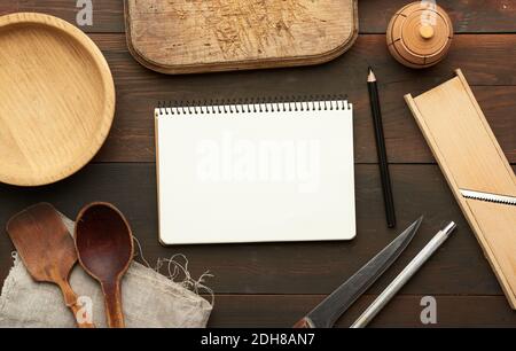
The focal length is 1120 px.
**How far does the spiral binding extend at its longest?
1) 0.05 meters
2) 0.10 meters
3) 0.21 meters**
3

**how big is the open notebook lengthwise
1) 0.40 meters
2) 0.21 meters
3) 1.48 meters
4) 0.77 meters**
2

**Could you tell me the width of the dark wooden spoon at 106,252?
1) 0.10 meters
2) 0.06 meters**
2

